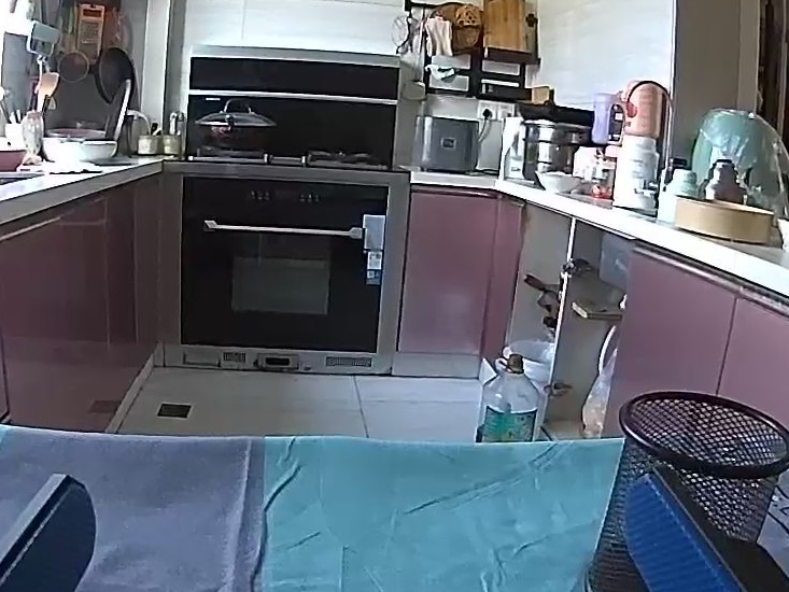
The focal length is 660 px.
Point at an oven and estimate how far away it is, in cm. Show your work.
Pixel: (289, 258)
Endpoints: (180, 262), (401, 274)
Span in the image = sqrt((401 - 180)^2 + (274 - 262)^2) = 221 px
True span ≈ 80.6 cm
Depth = focal length * true span / span in the image = 660 * 80.6 / 221 = 240.7 cm
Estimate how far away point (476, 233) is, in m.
2.391
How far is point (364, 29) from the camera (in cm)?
269.3
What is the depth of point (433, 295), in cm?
244.2
